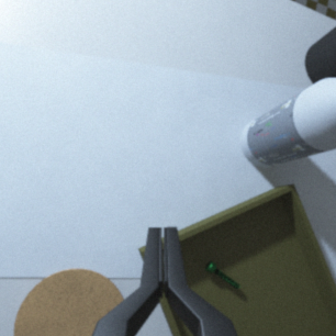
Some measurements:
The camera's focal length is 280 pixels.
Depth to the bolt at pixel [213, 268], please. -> 275 mm.
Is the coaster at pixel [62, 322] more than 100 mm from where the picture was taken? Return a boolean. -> true
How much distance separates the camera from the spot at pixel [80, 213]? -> About 267 mm.
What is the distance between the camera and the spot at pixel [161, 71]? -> It's 309 mm away.
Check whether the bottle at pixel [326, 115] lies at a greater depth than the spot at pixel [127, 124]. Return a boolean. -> false
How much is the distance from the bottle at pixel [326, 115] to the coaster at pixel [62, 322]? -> My estimate is 278 mm.
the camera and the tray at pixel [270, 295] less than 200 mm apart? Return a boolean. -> false
